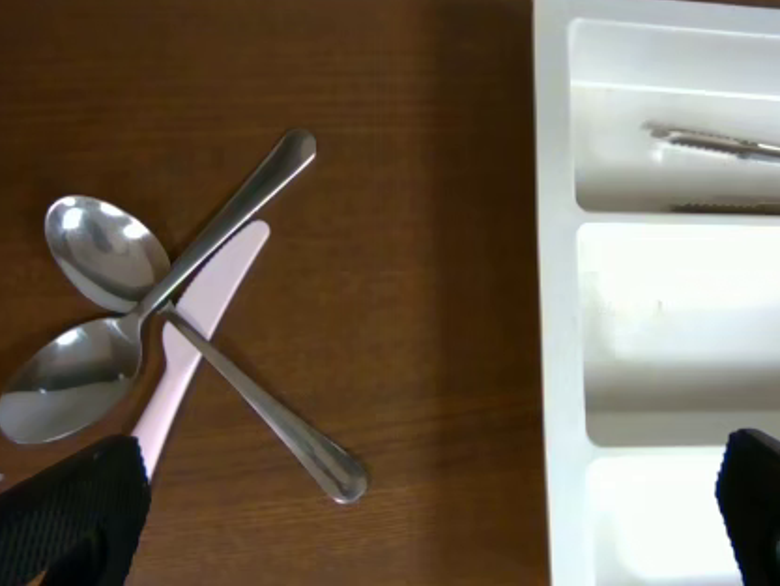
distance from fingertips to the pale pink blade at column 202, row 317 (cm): 22
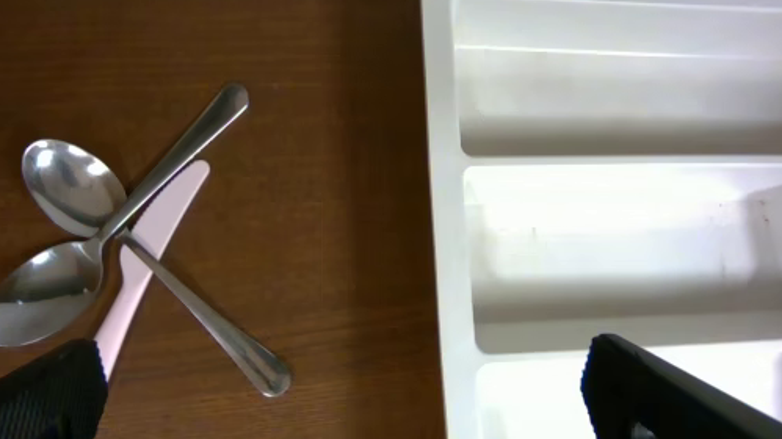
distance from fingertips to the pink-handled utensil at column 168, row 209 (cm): 22
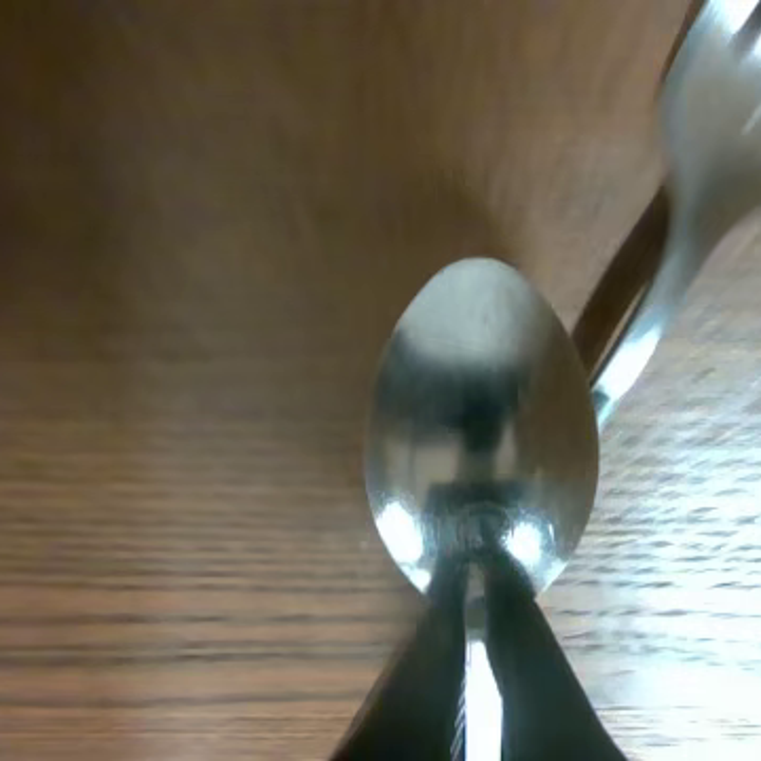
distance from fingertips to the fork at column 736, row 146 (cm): 7
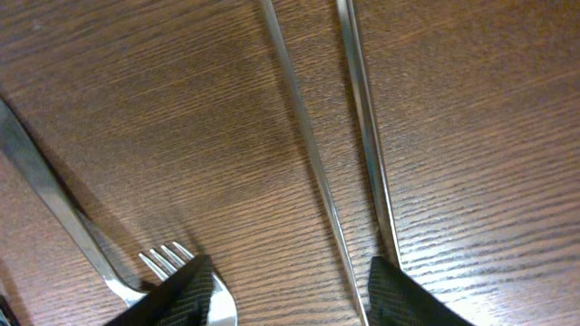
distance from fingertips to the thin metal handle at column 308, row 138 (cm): 7
